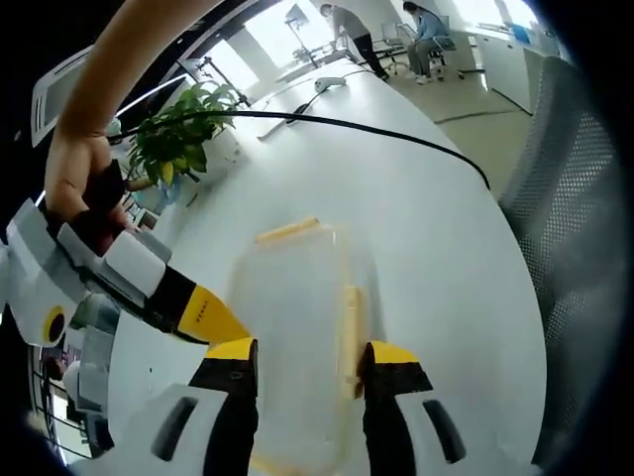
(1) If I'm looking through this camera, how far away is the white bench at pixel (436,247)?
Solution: 17.3 cm
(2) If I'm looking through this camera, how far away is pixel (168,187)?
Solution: 58.6 cm
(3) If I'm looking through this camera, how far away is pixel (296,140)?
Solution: 45.6 cm
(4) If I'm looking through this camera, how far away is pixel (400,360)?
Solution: 8.2 cm
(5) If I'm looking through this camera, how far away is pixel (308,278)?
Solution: 22.5 cm
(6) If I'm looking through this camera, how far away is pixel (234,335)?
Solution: 11.2 cm
